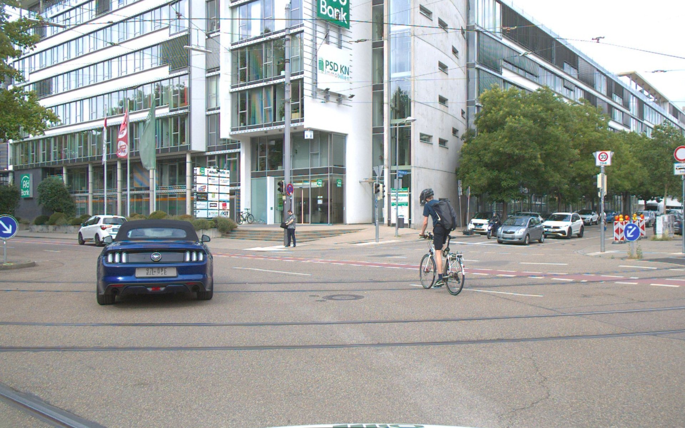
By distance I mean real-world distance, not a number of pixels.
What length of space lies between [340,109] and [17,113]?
22262 millimetres

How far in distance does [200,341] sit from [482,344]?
335cm

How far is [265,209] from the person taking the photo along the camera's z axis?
4581 centimetres

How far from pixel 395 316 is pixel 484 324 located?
4.46 feet

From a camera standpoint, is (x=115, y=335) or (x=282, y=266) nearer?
(x=115, y=335)

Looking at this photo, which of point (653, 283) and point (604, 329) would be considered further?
point (653, 283)

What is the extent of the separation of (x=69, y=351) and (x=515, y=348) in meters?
4.94

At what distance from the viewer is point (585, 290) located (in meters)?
11.3

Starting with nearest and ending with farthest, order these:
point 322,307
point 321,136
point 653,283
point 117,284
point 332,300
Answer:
point 117,284, point 322,307, point 332,300, point 653,283, point 321,136

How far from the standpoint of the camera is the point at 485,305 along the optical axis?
946 centimetres

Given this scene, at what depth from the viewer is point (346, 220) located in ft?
139

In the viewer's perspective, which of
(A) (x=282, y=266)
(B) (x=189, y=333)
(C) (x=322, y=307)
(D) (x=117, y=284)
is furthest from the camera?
(A) (x=282, y=266)

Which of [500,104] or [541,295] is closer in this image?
[541,295]

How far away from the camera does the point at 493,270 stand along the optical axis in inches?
613

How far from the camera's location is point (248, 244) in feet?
100

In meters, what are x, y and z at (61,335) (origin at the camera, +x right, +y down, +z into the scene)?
(-3.59, 1.49, 7.22)

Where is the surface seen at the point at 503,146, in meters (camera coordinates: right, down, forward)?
(10.84, -4.24, 40.13)

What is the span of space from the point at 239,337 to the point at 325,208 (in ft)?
140

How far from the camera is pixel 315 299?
1036 centimetres

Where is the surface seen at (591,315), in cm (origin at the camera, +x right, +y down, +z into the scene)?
(356, 147, 844)

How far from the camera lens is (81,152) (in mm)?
62587

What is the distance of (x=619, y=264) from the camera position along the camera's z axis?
17.0 meters

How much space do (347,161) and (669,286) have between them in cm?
3184
